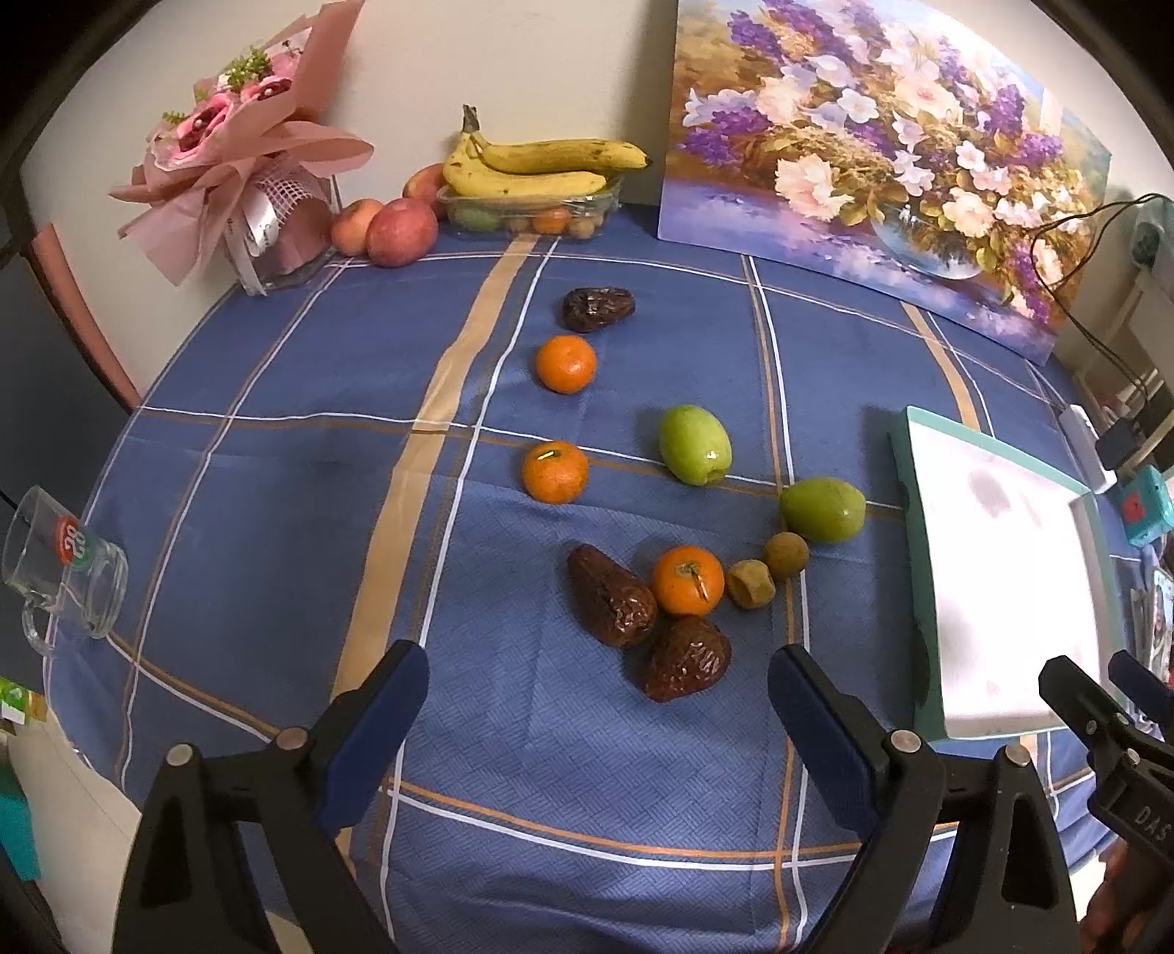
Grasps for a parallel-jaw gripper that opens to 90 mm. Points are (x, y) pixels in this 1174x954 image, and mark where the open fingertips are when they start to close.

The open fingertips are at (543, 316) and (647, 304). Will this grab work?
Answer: Yes

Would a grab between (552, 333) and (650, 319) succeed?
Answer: No

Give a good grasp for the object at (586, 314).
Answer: [[548, 323], [644, 305]]

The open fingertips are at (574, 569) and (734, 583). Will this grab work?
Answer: No

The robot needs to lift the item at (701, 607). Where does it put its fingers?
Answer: [[561, 611], [732, 613]]

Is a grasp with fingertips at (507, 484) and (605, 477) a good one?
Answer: Yes

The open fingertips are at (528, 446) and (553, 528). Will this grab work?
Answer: Yes

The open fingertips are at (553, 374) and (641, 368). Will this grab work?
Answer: No

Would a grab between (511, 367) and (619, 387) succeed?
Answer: Yes

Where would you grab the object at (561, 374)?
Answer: [[521, 377], [611, 374]]

